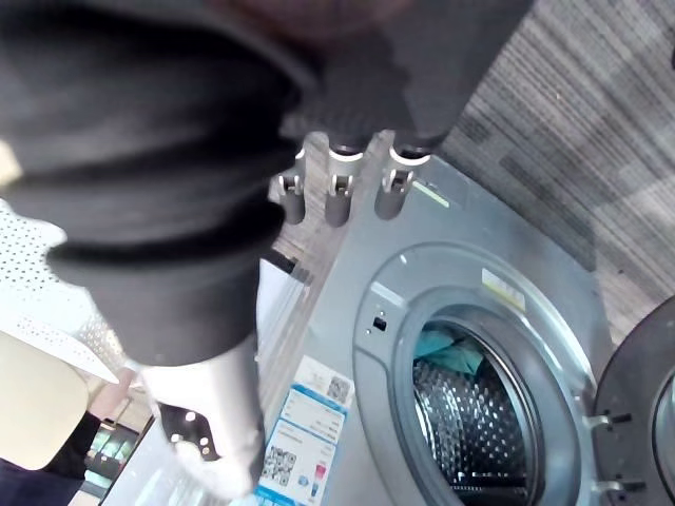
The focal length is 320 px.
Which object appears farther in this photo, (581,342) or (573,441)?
(581,342)

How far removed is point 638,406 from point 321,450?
0.45 meters

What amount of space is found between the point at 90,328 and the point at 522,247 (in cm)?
79.2

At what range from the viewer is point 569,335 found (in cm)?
58.0

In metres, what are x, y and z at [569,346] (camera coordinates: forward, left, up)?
(0.570, -0.433, -0.145)

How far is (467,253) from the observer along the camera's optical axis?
1.861 ft

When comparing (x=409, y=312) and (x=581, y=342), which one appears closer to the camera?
(x=409, y=312)

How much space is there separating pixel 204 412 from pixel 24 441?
2.759 ft

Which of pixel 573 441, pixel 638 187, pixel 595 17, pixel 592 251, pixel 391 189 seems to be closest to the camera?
pixel 391 189

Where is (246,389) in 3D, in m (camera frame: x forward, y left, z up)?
(0.078, 0.020, -0.030)

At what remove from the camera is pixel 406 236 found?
0.52 meters

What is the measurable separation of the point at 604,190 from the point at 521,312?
0.28 meters

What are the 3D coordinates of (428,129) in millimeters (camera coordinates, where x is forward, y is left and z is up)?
(84, -26, 36)

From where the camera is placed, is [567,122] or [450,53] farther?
[567,122]

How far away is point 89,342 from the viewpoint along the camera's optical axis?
465 millimetres

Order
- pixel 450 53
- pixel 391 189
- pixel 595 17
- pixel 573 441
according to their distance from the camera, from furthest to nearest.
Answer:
pixel 573 441 > pixel 595 17 > pixel 391 189 > pixel 450 53

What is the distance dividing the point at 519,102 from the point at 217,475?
0.65 metres

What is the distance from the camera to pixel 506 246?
63.8 cm

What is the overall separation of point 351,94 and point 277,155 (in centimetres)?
2.3

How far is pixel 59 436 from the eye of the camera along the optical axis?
616 millimetres

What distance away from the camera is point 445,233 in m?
0.57

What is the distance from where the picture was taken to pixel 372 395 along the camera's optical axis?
369 millimetres

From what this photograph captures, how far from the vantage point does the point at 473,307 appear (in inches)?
20.49
